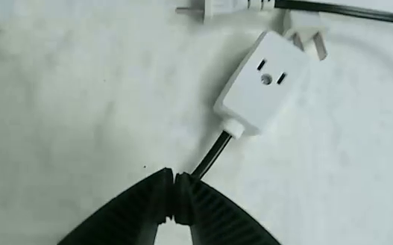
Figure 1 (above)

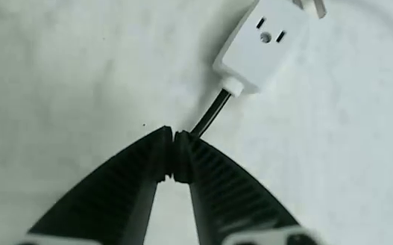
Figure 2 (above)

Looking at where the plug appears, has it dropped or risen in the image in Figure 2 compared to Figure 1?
risen
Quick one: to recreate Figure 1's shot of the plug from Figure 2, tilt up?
yes
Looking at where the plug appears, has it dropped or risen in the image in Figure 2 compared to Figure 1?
risen
